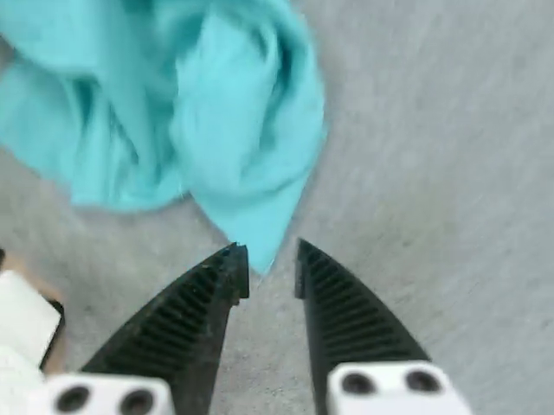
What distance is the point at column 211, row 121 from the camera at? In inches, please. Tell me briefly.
Maybe 9.2 inches.
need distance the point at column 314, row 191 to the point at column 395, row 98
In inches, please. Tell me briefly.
About 3.1 inches.
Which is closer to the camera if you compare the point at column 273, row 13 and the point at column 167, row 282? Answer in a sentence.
That's the point at column 273, row 13.
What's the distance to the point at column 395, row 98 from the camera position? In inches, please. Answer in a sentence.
The point at column 395, row 98 sits about 10.1 inches away.
